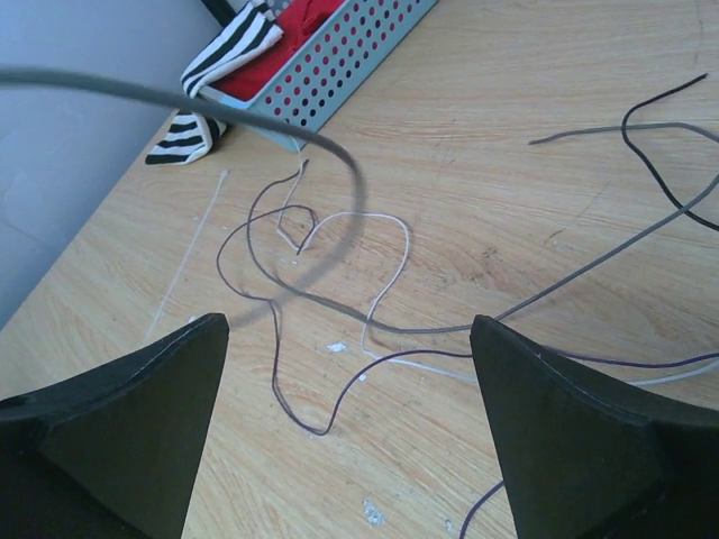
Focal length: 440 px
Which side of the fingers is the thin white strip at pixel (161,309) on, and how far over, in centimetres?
19.5 left
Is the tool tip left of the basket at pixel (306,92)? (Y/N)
N
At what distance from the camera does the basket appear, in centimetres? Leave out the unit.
46.8
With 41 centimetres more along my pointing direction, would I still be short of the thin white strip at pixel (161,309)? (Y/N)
N
